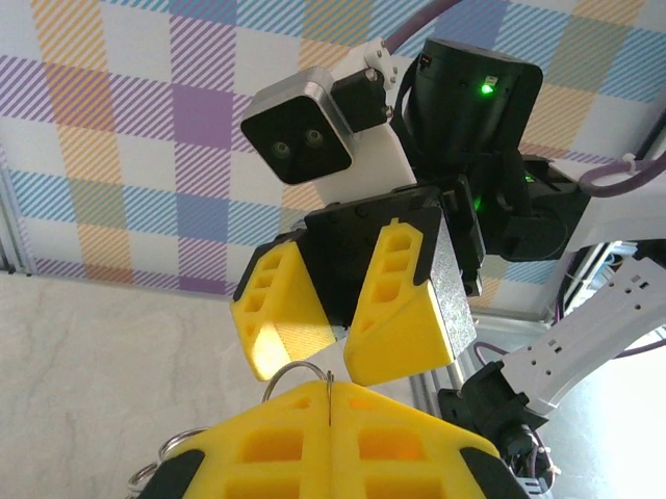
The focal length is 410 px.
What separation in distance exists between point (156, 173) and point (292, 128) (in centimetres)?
55.3

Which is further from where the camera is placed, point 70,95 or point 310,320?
point 70,95

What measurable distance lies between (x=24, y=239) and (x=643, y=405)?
43.68 inches

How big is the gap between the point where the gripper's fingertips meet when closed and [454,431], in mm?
32

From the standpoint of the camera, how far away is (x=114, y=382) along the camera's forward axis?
551mm

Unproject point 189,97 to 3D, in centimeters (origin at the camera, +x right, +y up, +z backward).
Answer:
(-20.0, 22.4, -59.3)

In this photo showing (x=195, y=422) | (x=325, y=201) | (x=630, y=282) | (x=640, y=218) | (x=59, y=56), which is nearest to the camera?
(x=325, y=201)

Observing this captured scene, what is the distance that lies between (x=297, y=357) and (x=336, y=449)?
0.116 meters

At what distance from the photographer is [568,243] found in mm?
285

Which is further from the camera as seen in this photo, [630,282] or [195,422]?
[195,422]

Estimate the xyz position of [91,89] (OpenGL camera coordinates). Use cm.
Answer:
(-34.1, 23.3, -58.4)

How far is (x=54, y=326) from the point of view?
61.0 cm

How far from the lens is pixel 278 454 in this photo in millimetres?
73

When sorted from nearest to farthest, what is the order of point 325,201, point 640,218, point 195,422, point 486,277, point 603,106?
1. point 325,201
2. point 640,218
3. point 195,422
4. point 603,106
5. point 486,277

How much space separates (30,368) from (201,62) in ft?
1.570

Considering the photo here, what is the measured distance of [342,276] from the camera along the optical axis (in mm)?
217

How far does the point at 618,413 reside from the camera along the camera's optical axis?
2.165 feet

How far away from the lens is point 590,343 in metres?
0.410

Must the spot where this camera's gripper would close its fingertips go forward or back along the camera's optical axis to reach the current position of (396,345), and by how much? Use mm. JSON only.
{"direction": "forward", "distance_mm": 41}

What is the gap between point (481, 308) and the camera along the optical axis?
32.39 inches

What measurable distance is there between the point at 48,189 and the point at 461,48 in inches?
27.80

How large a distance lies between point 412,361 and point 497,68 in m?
0.154

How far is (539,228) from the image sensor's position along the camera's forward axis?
258mm

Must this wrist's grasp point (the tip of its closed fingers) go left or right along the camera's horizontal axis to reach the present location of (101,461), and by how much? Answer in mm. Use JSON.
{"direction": "left", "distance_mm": 260}

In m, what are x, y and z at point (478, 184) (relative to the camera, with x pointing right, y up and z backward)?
(0.093, 0.041, -0.251)

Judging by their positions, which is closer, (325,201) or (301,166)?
(301,166)

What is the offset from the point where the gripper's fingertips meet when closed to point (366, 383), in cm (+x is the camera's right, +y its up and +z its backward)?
(1.2, -0.9, -4.3)
